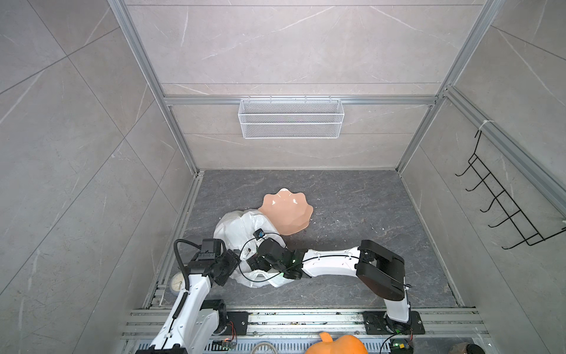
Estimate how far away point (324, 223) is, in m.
1.012
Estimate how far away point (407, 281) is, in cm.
84.7
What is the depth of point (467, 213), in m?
0.830
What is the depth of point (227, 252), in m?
0.770
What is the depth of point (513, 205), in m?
0.657
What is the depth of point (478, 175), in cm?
76.7
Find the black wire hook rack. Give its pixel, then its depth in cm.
(516, 219), 64.4 cm
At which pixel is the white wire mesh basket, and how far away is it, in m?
(318, 121), 0.897 m
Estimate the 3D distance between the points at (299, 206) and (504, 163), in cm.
74.4
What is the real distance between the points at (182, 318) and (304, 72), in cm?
88.8
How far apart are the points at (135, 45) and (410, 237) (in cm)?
132.8
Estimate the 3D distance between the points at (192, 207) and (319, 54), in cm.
88.8
